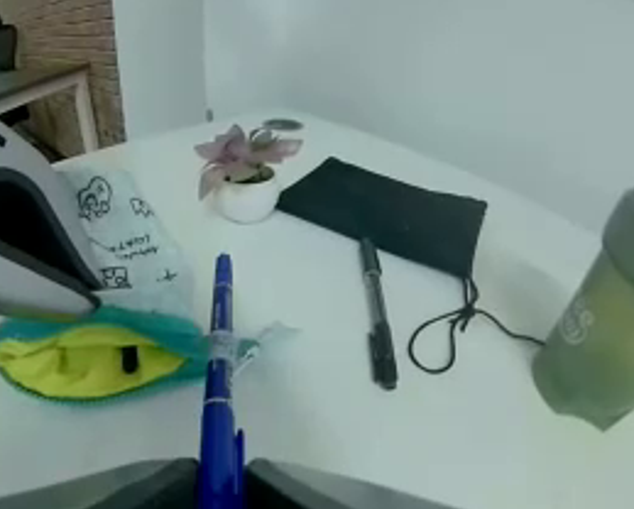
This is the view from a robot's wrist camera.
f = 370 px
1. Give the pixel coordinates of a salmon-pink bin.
I can't answer that: there isn't a salmon-pink bin in the photo.
2. Between the surface at (118, 223) and the surface at (30, 94), which is at greater depth?
Looks like the surface at (30, 94).
3. How far do you reckon the surface at (35, 35) is from the surface at (292, 358)?
Roughly 2658 mm in a straight line.
4. Give the depth of the blue pen near (219, 395) relative to the camera.
The depth is 128 mm.
